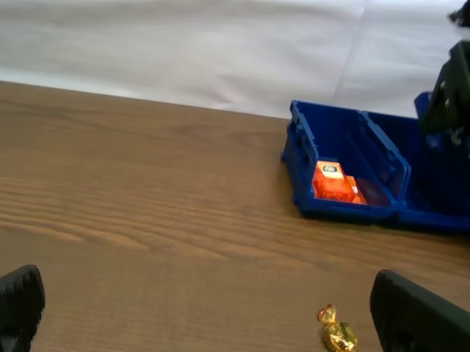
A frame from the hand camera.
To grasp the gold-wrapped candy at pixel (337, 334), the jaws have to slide right.
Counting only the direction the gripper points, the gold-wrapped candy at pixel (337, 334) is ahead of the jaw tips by 0.11 m.
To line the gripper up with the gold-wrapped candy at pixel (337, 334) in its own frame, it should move 0.10 m to the right and 0.16 m down.
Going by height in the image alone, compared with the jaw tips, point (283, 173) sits higher.
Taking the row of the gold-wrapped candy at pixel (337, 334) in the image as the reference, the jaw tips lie above it.
